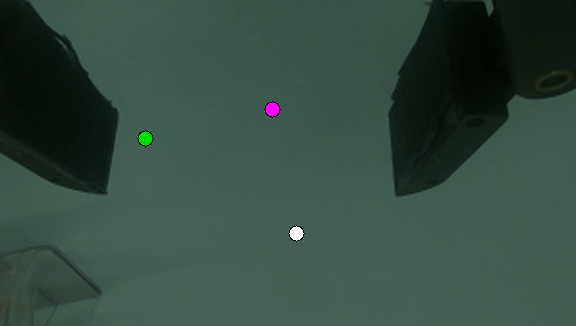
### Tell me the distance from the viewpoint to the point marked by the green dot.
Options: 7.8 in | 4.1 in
7.8 in

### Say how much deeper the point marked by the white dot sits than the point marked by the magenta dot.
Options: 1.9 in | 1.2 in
1.9 in

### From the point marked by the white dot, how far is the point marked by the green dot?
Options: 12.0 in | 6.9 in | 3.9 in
3.9 in

